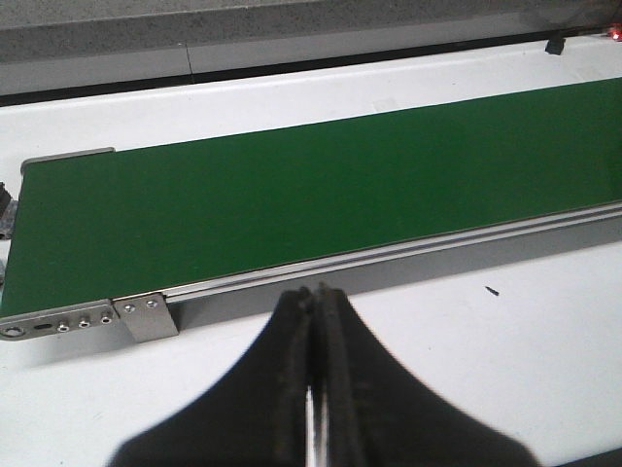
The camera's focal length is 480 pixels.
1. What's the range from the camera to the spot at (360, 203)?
Around 0.394 m.
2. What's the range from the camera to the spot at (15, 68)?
Around 0.534 m.
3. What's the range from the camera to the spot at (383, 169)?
Around 0.419 m.
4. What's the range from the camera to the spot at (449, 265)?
Around 0.442 m.
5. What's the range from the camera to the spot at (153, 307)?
Around 0.351 m.
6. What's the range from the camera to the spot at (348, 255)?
Around 0.366 m.
